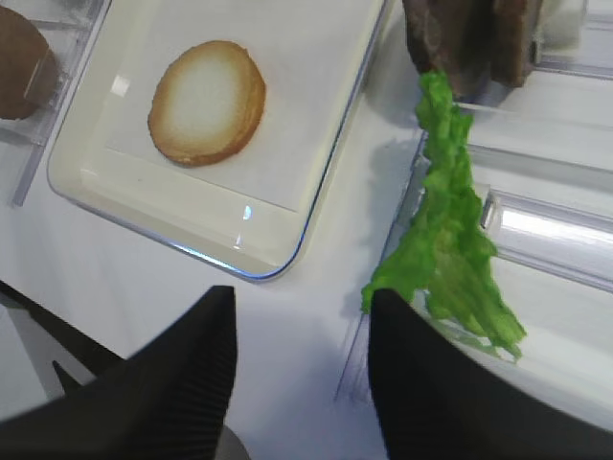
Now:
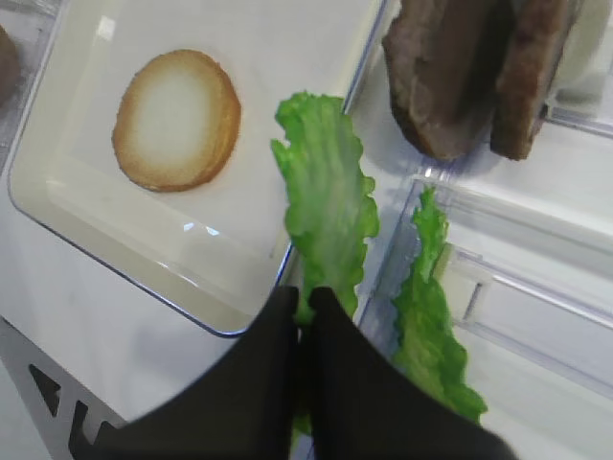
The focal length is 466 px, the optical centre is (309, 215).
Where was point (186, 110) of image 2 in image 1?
[217, 90]
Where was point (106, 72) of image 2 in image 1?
[140, 70]
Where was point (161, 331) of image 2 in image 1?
[193, 292]
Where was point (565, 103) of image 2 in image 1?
[549, 50]
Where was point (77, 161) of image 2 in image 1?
[111, 150]
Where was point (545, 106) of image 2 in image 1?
[534, 44]
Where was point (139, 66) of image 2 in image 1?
[170, 62]
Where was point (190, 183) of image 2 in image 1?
[221, 151]
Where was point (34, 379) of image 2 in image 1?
[55, 376]
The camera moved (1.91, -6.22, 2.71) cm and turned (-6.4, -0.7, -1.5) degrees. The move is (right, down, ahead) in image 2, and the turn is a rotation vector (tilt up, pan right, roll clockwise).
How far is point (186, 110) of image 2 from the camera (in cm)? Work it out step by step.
In image 1: (217, 90)
Lens distortion: small
Corrected for the turn = (217, 90) rotated by (6.4, 0.7, 1.5) degrees = (224, 30)
Disparity in y = 30 - 110 = -80 px
Pixels from centre = 30 - 215 = -185 px
Depth = (focal length * move down - pixels from centre * move ahead) / disparity = (466 * (-6.22) - (-185) * 2.71) / (-80) = (-2898.52 - (-501.35)) / (-80) = -2397.17 / (-80) = 30.0 cm
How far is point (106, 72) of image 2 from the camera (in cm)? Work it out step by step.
In image 1: (140, 70)
Lens distortion: small
Corrected for the turn = (140, 70) rotated by (6.4, 0.7, 1.5) degrees = (144, 7)
Disparity in y = 7 - 72 = -65 px
Pixels from centre = 7 - 215 = -208 px
Depth = (focal length * move down - pixels from centre * move ahead) / disparity = (466 * (-6.22) - (-208) * 2.71) / (-65) = (-2898.52 - (-563.68)) / (-65) = -2334.84 / (-65) = 35.9 cm
